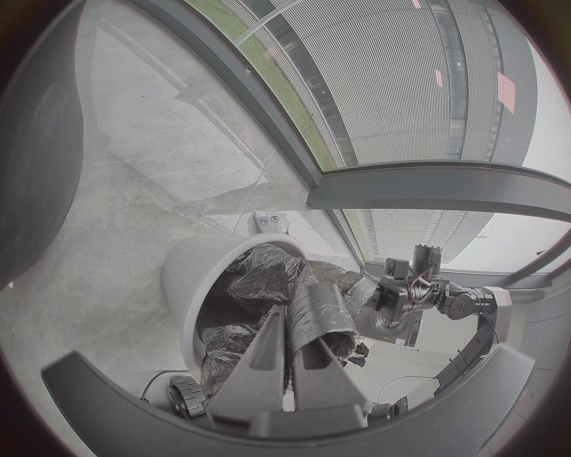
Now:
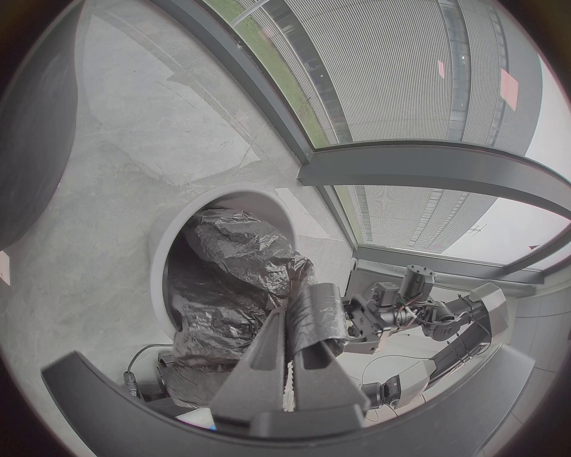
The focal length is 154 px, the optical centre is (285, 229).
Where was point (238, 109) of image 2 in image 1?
[249, 136]
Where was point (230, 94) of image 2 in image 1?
[240, 122]
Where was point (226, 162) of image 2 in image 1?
[238, 191]
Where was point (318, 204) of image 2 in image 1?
[326, 226]
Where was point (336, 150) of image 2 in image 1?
[343, 173]
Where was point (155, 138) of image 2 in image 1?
[167, 169]
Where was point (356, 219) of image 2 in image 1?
[364, 237]
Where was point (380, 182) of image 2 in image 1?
[388, 206]
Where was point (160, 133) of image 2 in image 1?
[172, 163]
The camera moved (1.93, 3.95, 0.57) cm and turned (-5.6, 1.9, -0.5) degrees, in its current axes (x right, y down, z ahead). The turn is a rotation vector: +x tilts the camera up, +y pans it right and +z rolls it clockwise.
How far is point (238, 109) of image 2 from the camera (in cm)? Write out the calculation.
Match in image 1: (249, 136)
Lens distortion: too large to triangulate
Depth ~ 37.8 cm
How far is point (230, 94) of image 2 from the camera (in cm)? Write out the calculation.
Match in image 1: (240, 122)
Lens distortion: too large to triangulate
Depth ~ 34.3 cm
